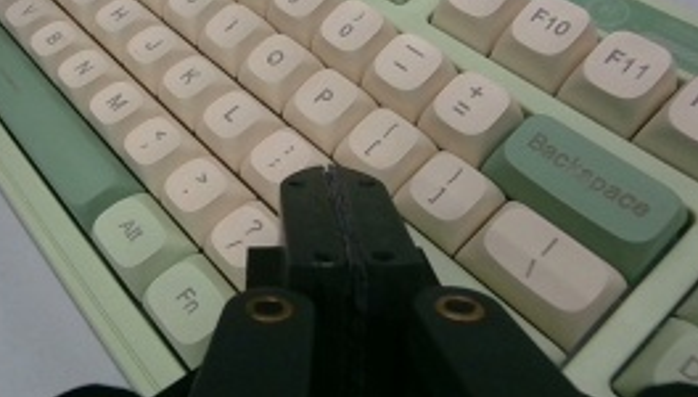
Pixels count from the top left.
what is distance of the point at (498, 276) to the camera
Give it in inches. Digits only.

4.6

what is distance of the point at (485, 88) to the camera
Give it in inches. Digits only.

5.2

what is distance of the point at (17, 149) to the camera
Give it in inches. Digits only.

5.9

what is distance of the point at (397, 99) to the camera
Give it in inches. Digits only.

5.4

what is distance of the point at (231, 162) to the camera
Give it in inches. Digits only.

5.4

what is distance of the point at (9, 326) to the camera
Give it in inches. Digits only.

5.9

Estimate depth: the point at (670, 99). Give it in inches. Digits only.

5.0

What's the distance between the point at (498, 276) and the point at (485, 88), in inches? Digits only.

1.7

